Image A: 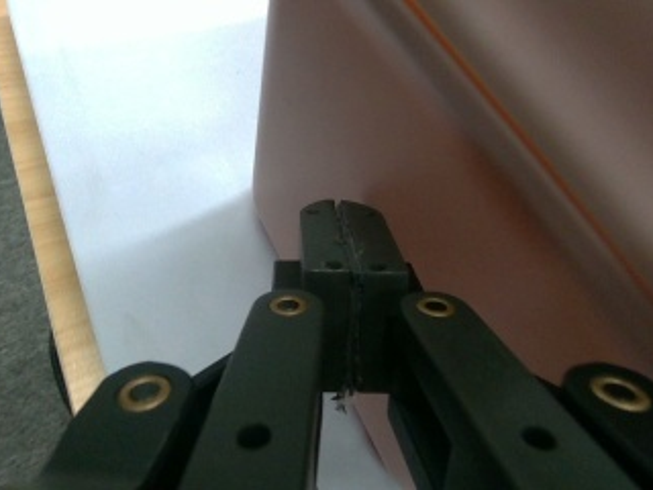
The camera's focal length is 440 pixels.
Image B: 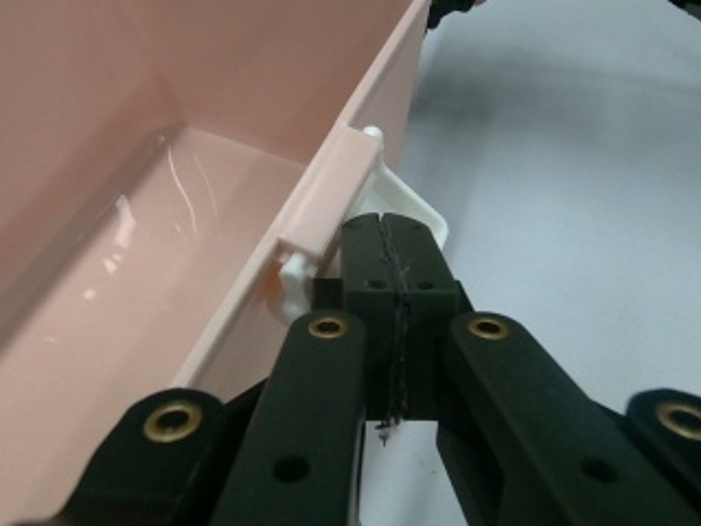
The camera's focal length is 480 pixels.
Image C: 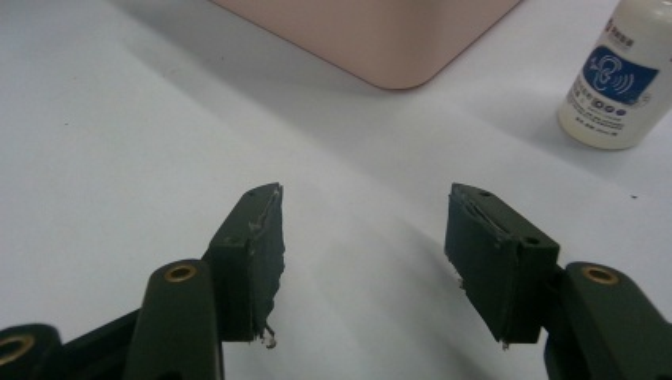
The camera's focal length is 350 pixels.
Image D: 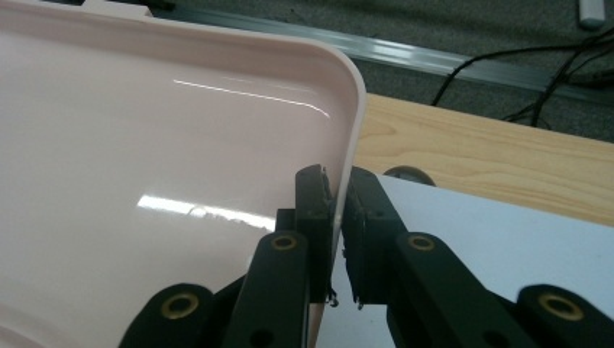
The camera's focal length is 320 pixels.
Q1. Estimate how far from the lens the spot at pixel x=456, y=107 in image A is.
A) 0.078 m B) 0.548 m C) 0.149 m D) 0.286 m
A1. A)

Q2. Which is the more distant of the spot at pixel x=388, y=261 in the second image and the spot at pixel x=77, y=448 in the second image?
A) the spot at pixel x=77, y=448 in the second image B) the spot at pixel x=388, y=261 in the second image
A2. A)

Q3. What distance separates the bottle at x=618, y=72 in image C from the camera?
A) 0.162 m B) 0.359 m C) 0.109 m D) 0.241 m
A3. C)

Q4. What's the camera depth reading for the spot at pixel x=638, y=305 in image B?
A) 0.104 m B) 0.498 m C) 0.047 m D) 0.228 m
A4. D)

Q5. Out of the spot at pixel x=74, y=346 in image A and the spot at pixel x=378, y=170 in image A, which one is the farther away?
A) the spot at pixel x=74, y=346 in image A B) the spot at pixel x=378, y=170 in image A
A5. A)

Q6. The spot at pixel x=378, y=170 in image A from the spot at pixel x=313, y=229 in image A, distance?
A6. 0.020 m.

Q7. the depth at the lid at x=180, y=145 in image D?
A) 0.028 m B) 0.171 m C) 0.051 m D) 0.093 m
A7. B)

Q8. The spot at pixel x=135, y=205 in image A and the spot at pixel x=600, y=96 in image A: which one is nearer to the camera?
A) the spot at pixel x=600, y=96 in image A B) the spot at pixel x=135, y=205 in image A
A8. A)

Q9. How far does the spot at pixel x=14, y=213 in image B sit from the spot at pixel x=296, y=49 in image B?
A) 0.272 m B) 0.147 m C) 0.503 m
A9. B)

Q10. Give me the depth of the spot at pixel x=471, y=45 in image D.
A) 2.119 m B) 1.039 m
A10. B)

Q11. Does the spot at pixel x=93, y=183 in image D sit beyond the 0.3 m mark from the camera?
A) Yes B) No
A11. B)

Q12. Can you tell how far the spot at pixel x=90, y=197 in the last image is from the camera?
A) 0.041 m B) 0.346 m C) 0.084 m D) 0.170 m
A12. D)

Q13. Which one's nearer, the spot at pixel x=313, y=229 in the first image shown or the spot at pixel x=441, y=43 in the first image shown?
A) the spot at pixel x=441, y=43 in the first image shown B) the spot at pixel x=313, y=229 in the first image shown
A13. A)

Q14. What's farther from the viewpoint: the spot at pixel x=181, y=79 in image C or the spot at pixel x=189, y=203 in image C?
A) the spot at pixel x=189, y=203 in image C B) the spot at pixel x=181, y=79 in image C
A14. B)

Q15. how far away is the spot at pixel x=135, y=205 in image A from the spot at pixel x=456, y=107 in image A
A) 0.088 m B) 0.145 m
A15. B)

